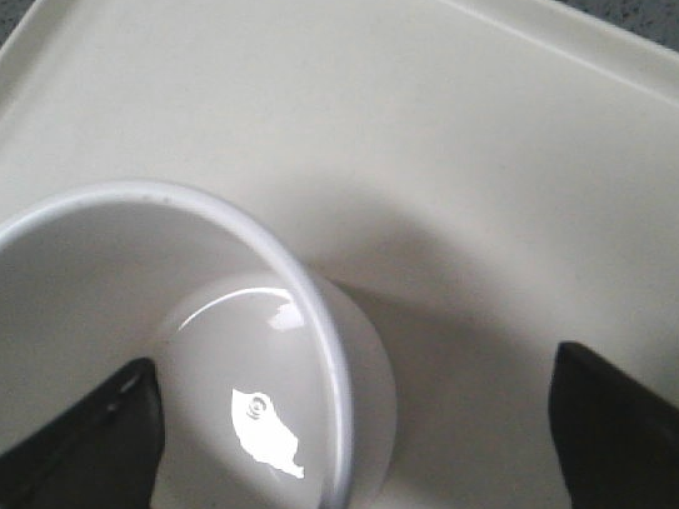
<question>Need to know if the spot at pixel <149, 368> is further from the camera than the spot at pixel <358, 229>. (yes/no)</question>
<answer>No</answer>
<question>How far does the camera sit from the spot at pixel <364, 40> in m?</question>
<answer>0.21 metres</answer>
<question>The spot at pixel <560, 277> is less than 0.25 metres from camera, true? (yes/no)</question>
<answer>Yes</answer>
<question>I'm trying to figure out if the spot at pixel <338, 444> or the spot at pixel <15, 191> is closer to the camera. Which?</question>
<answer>The spot at pixel <338, 444></answer>
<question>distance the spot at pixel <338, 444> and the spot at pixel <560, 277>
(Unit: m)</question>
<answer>0.11 metres</answer>
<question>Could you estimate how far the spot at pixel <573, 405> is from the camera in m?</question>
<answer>0.10 metres</answer>
